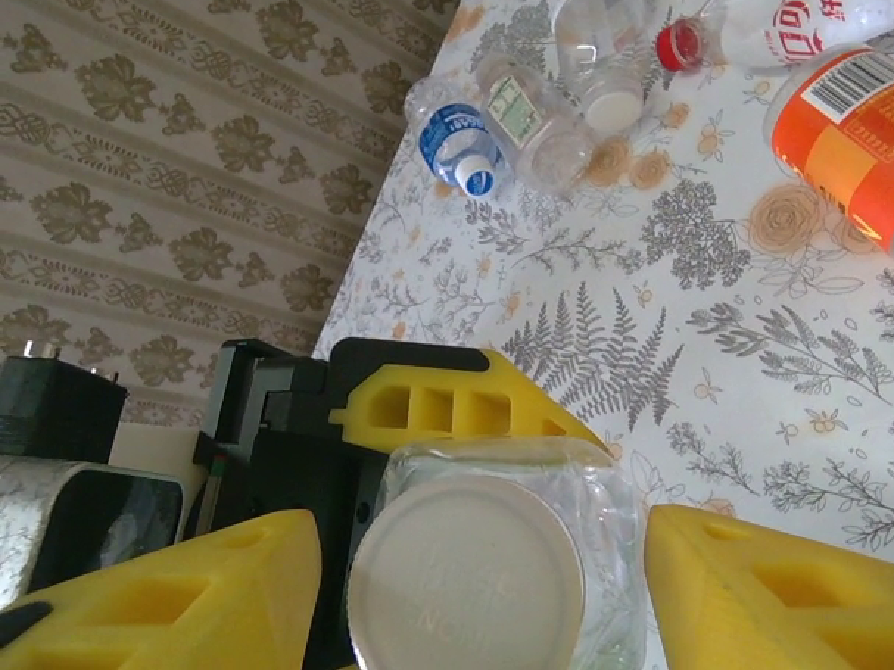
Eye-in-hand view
Is the straight-line distance between the gripper's fingertips and the orange-label bottle located at [859, 128] at most 60 cm?
Answer:
Yes
right or left: where does the orange-label bottle located at [859, 128] have to go to get to the white bottle located at [597, 6]?
Answer:
Left
versus the orange-label bottle located at [859, 128], is the white bottle located at [597, 6] farther or closer in camera depth?
Answer:
Farther
Is the white bottle located at [597, 6] located up or down from the orange-label bottle located at [859, 128], as seen in the picture?
Answer:
Up
